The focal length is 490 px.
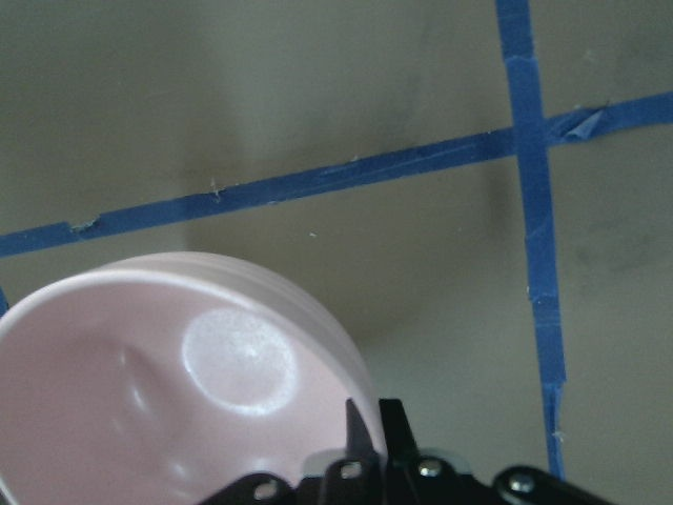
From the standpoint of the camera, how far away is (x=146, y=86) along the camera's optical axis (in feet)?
0.602

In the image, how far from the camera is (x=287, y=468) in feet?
0.616

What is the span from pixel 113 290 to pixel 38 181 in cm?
8.5

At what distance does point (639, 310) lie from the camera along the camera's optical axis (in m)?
0.183

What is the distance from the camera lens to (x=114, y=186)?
7.90 inches

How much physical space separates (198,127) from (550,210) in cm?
13.4

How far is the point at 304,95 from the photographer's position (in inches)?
6.89

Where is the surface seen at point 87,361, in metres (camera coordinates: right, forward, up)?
(-0.085, 0.165, -0.036)

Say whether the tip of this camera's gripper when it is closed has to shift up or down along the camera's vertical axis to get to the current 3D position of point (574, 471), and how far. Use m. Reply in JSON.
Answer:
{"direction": "down", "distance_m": 0.038}

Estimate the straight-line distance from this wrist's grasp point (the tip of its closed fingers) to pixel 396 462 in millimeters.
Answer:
39

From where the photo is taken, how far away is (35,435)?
152 mm

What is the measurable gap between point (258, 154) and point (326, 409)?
99 mm

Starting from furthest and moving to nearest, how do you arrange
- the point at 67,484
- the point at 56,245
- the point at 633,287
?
the point at 56,245, the point at 633,287, the point at 67,484

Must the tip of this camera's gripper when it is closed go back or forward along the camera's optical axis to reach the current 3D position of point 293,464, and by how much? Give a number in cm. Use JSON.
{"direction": "forward", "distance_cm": 2.7}

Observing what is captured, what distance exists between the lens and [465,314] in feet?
0.640

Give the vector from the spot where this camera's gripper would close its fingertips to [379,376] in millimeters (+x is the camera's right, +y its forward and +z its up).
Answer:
(6, 51, 5)

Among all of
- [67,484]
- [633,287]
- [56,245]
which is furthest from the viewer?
[56,245]

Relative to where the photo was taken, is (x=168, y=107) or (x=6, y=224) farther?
(x=6, y=224)

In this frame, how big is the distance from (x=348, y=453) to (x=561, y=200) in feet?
0.379

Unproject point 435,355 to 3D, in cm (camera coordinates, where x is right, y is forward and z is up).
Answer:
(4.1, 20.4, -4.2)

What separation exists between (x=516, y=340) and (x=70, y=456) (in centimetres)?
16.7

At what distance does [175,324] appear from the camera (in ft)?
0.596

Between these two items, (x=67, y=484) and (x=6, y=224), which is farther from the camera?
(x=6, y=224)

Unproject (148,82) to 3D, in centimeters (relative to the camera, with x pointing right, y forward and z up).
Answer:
(-7.1, 18.3, 6.4)

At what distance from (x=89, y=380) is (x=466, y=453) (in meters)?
0.159

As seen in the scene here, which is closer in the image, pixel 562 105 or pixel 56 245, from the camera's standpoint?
pixel 562 105

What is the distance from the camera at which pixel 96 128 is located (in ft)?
0.633
